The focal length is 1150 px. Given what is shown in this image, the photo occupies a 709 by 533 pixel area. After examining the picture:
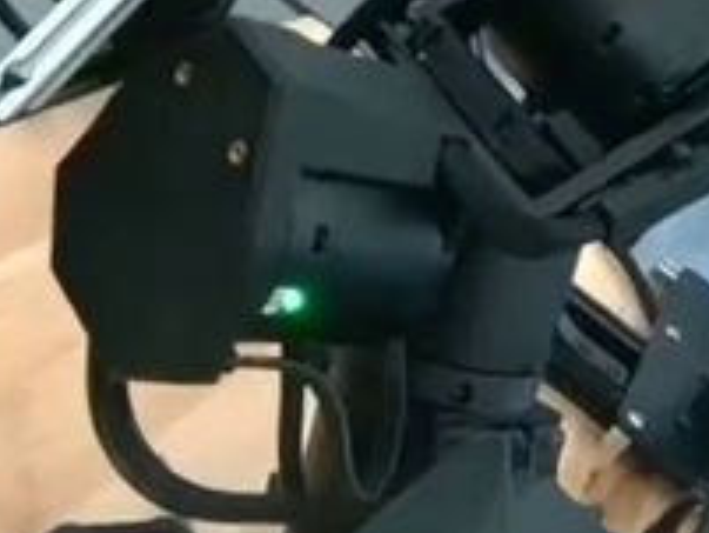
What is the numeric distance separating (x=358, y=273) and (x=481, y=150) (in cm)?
4.0

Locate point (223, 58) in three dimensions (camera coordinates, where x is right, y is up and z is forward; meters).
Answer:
(-0.024, 0.040, 0.229)

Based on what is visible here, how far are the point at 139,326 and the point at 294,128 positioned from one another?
54 mm

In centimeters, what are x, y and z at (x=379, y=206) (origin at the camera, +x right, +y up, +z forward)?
(0.6, 1.3, 24.5)

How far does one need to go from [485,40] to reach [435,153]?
3.8 centimetres

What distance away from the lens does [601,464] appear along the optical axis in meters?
0.55

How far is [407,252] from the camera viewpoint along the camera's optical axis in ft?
0.82

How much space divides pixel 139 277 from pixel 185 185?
0.90 inches

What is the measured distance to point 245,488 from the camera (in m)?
0.43

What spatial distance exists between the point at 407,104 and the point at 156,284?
6.4 centimetres

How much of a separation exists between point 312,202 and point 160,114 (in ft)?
0.12

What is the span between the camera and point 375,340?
0.26 meters

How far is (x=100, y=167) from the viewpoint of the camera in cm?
25.4

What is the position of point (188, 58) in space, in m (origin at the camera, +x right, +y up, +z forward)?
(-0.031, 0.041, 0.236)

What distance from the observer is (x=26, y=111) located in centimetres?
54.2

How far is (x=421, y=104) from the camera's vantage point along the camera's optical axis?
0.25 meters

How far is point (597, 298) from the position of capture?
636 mm

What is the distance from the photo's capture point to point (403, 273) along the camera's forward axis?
25.0 centimetres
